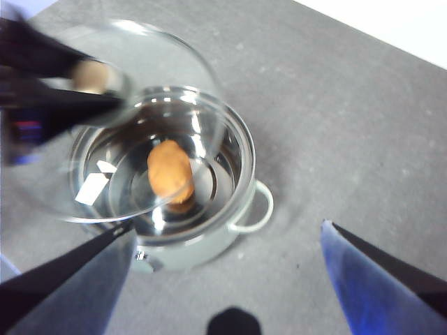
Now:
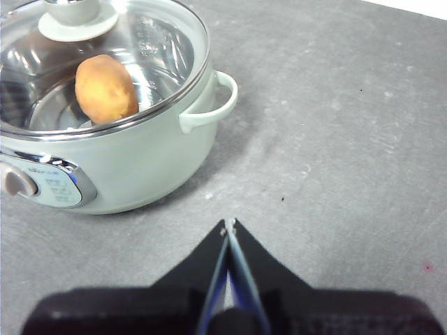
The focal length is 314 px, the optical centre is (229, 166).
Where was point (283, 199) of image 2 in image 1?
[298, 266]
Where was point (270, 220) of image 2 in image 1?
[285, 284]
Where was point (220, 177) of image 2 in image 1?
[250, 239]
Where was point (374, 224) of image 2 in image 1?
hidden
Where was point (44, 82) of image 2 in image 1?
[122, 154]
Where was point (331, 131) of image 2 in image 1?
[347, 206]
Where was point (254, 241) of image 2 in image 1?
on the gripper
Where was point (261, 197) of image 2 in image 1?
[281, 262]
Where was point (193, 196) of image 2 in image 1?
[228, 254]
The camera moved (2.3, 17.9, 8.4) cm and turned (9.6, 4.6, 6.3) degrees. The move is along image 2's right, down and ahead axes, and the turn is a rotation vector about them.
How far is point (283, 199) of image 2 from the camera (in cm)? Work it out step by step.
Same point in image 1: (298, 266)
Lens distortion: small
With the camera's turn undone = (298, 266) rotated by (-9.6, -4.6, -6.3) degrees = (290, 318)
Shift in y = 318 - 199 = 119 px
Pixels from centre = 318 - 166 = 152 px
Depth = (focal length × move down - pixels from centre × move ahead) / shift = (314 × 17.9 - 152 × 8.4) / 119 = (5620.6 - 1276.8) / 119 = 4343.8 / 119 = 36.5 cm
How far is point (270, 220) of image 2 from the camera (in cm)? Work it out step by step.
Same point in image 1: (285, 284)
Lens distortion: small
With the camera's turn undone = (285, 284) rotated by (-9.6, -4.6, -6.3) degrees = (279, 340)
Shift in y = 340 - 220 = 120 px
Pixels from centre = 340 - 166 = 174 px
Depth = (focal length × move down - pixels from centre × move ahead) / shift = (314 × 17.9 - 174 × 8.4) / 120 = (5620.6 - 1461.6) / 120 = 4159 / 120 = 34.7 cm
